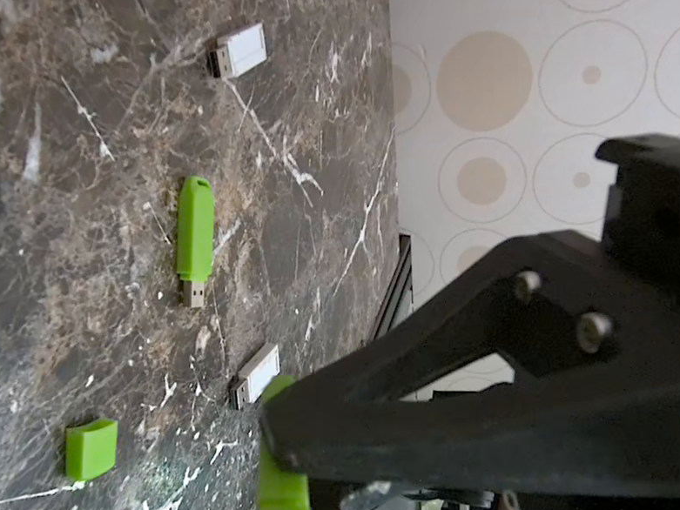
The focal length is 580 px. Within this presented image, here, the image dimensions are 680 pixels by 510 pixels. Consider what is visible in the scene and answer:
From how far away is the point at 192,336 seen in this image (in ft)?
0.896

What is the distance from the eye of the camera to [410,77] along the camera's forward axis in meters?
0.731

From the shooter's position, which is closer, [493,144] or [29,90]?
[29,90]

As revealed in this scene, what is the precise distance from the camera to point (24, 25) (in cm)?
17.3

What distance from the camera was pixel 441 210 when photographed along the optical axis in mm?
792

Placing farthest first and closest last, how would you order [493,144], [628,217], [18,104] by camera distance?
[493,144] → [18,104] → [628,217]

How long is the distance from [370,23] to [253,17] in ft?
0.864

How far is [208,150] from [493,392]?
0.700ft

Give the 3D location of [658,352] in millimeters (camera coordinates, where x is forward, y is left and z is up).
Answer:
(101, -51, -15)

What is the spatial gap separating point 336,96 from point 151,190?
0.869 feet

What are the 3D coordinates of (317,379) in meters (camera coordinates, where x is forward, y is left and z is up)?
(0.119, 0.005, -0.024)

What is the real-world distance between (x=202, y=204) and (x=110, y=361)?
0.080 meters

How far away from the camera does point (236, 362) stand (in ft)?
1.042

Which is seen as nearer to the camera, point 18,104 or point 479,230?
point 18,104

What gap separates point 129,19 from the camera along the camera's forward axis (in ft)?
0.729

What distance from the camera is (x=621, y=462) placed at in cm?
9.8

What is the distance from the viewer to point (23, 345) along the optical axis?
0.570 ft
